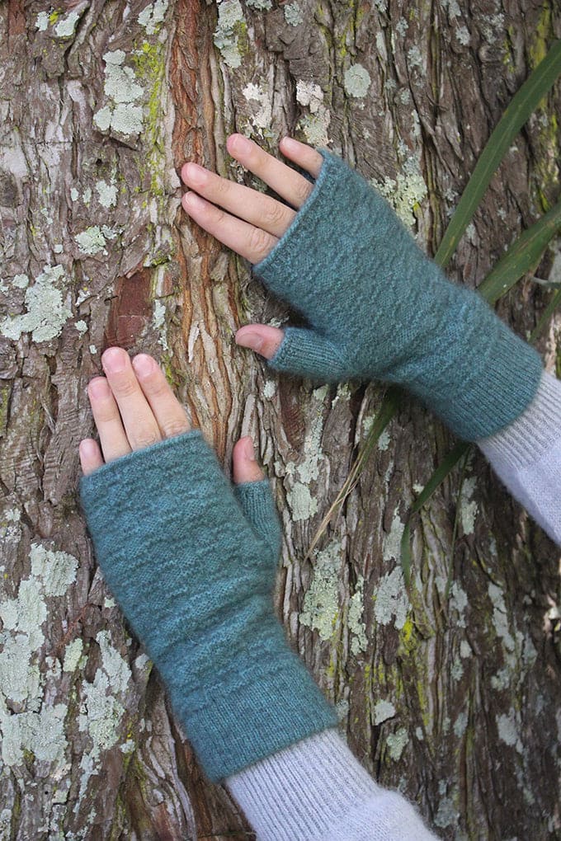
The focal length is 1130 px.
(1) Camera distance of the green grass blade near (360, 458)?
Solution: Approx. 701 mm
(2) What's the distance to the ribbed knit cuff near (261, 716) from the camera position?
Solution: Approx. 621 mm
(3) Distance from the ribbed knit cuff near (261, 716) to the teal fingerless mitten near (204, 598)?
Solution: Approx. 72 mm
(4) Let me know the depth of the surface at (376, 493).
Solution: Approx. 716 mm
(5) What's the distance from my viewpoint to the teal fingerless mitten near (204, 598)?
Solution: Approx. 623 mm
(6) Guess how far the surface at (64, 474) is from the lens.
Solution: Approx. 646 mm
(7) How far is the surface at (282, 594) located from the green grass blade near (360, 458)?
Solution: Approx. 97 mm
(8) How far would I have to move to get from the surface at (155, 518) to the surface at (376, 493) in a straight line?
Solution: Approx. 159 mm
